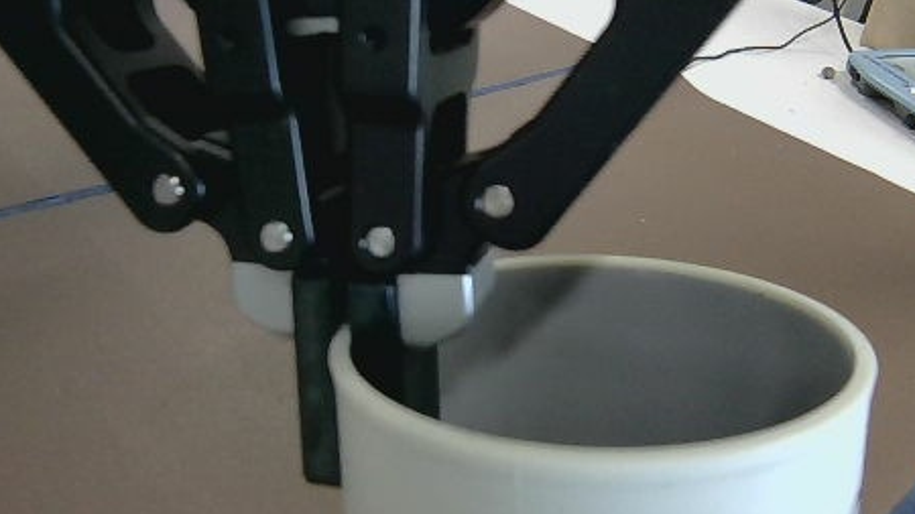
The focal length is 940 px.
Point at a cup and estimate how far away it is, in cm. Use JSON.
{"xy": [625, 506], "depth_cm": 12.2}
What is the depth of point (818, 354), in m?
0.154
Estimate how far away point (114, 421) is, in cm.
37.7
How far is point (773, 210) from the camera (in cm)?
60.9
